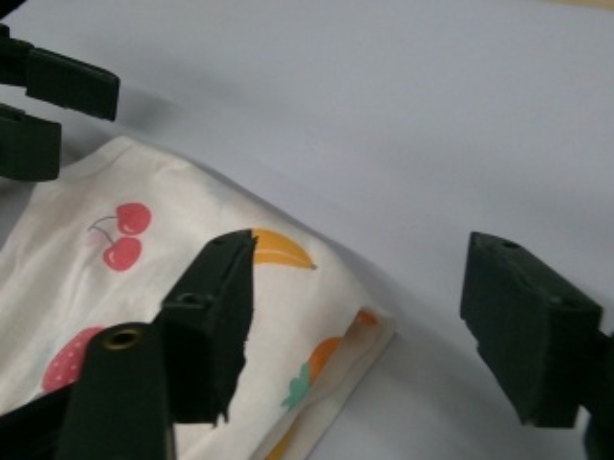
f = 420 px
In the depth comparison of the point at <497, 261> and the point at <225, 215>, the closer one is the point at <497, 261>.
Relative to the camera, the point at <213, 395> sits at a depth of 7.0cm.
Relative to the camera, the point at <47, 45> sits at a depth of 34.8cm.
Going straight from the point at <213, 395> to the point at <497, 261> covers 5.9cm.
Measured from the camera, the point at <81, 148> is 25.0cm away.
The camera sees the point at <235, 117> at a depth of 22.3cm.
